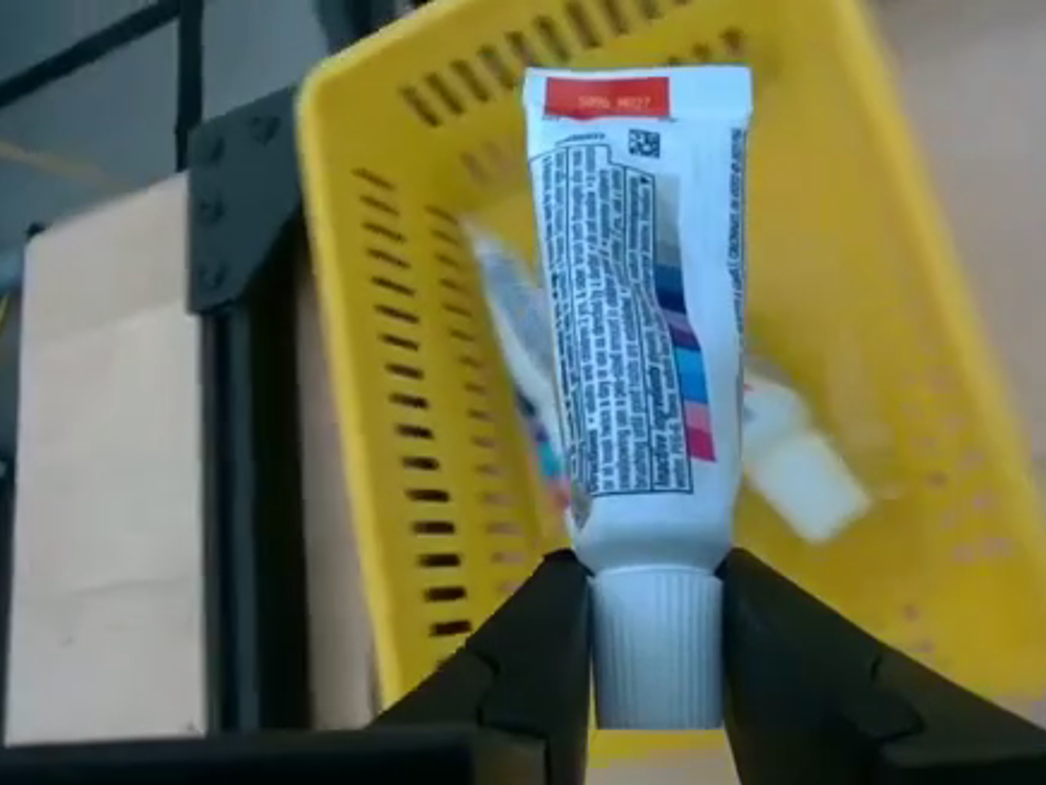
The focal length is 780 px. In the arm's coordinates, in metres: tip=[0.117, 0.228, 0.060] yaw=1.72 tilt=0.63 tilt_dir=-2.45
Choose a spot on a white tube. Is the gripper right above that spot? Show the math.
White tube: pixel (639, 361)
Where the gripper would land: (649, 577)
Gap right in the picture ≈ 0.005 m
Gap up in the picture ≈ 0.026 m
Picture right, in the arm's axes = (cos(yaw), sin(yaw)) = (cos(1.72), sin(1.72)) = (-0.149, 0.989)
Picture up, in the arm's axes = (-sin(yaw), cos(yaw)) = (-0.989, -0.149)
Move = gap right * picture right + gap up * picture up = 0.005 * (-0.149, 0.989) + 0.026 * (-0.989, -0.149) = (-0.026, 0.001) m
New position = tip + move = (0.117, 0.228) + (-0.026, 0.001) = (0.091, 0.229) m
Distance to move = sqrt((-0.026)^2 + 0.001^2) = 0.026 m
Lined up (within 0.02 m)? 0.026 >= 0.02, so no
